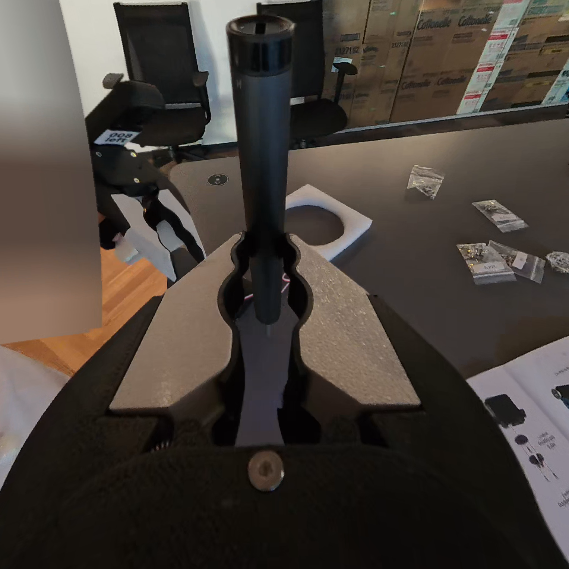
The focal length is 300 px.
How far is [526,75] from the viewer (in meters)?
2.77

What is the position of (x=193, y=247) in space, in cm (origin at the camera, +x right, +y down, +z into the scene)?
(-10.0, -4.2, 32.2)

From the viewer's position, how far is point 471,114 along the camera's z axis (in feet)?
9.69

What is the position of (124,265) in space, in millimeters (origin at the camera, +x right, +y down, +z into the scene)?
(-937, -118, 1706)

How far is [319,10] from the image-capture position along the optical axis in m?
1.82

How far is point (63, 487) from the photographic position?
53mm

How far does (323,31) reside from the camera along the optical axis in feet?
6.23

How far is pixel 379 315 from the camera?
3.54 inches

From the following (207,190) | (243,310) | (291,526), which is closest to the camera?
(291,526)

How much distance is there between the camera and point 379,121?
9.074 feet

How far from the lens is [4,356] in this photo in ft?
0.82

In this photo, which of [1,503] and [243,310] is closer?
[1,503]

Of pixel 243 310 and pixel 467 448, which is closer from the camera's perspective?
pixel 467 448

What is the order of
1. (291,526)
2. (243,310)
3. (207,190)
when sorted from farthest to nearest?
(207,190) > (243,310) > (291,526)

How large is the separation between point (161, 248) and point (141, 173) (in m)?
0.10

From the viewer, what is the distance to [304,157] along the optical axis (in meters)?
0.51

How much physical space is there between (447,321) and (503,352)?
2.10 inches

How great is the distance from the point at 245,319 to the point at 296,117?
1.99 m

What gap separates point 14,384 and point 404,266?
0.40 metres

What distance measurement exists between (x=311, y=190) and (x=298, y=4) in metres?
2.12

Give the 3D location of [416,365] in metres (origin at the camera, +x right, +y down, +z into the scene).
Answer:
(0.031, 0.019, 0.076)

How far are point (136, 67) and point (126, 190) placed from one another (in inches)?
86.59
